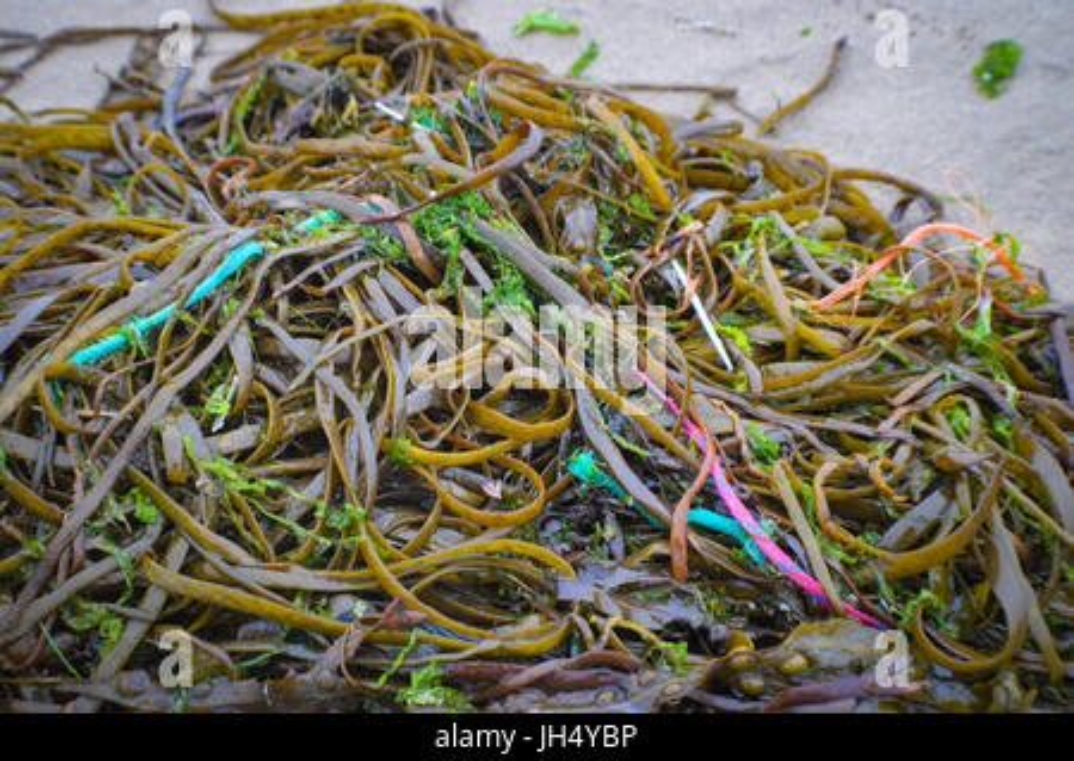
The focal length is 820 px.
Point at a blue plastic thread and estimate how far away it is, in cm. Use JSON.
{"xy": [194, 297], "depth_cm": 60.0}
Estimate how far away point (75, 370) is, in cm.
56.3
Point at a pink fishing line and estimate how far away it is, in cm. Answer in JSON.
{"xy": [750, 518], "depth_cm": 56.0}
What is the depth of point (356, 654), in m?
0.518
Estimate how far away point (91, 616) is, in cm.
51.7
